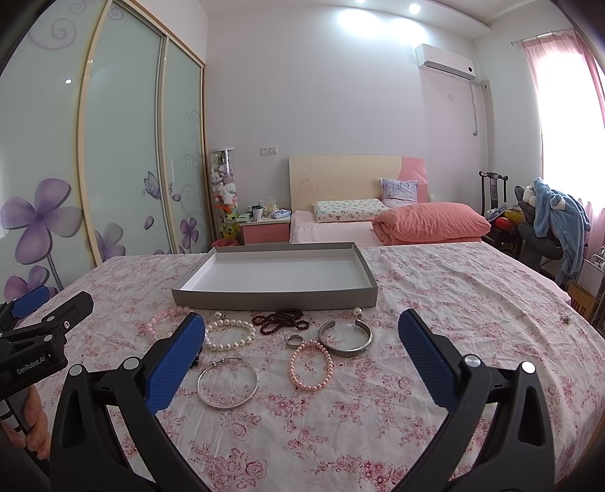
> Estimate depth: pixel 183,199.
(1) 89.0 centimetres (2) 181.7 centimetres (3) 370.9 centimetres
(2)
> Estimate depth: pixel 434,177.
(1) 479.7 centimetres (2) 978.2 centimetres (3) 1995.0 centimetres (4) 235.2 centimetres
(4)
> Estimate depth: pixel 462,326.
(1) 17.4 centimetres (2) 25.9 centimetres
(2)
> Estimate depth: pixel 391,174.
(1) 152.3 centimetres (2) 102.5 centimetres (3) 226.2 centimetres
(3)
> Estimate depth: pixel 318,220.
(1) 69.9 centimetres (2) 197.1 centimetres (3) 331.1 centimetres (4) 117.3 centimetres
(2)
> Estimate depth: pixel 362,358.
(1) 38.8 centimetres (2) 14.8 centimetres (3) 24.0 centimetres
(3)
